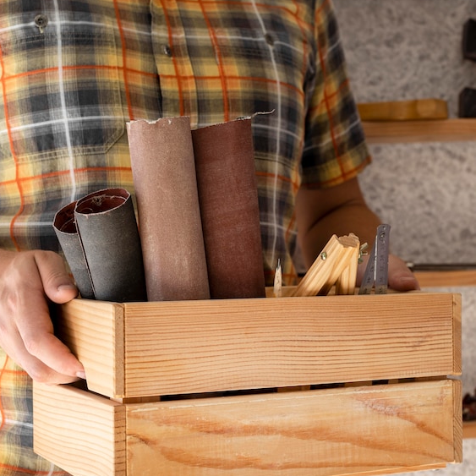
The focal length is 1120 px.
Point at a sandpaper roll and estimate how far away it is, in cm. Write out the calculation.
Position in the image: (167, 210)
Endpoints: (157, 120), (179, 299)
Span in the image = √((179 - 157)² + (299 - 120)²) = 180 px
True span ≈ 15.0 cm
Depth = focal length · true span / span in the image = 1120 · 15.0 / 180 = 93.3 cm
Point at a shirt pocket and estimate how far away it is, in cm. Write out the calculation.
Position in the image: (62, 88)
Endpoints: (60, 17), (67, 155)
Span in the image = √((67 - 60)² + (155 - 17)²) = 138 px
True span ≈ 14.1 cm
Depth = focal length · true span / span in the image = 1120 · 14.1 / 138 = 114.4 cm
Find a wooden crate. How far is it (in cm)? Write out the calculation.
Position in the image: (254, 393)
Endpoints: (34, 410), (460, 373)
Span in the image = √((460 - 34)² + (410 - 373)²) = 428 px
True span ≈ 35.2 cm
Depth = focal length · true span / span in the image = 1120 · 35.2 / 428 = 92.1 cm
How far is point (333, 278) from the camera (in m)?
0.96
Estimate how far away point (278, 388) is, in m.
0.94
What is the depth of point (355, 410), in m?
0.95
